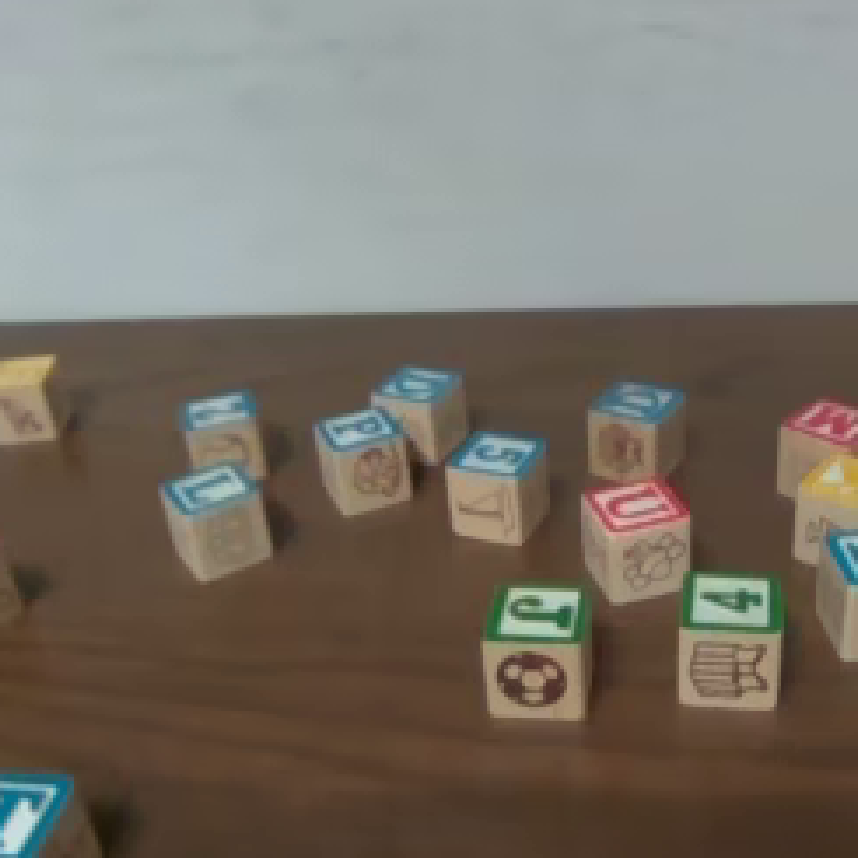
The cube at (541, 611) measures 0.03 m across.
The image puts the cube at (541, 611) at a depth of 0.35 m.
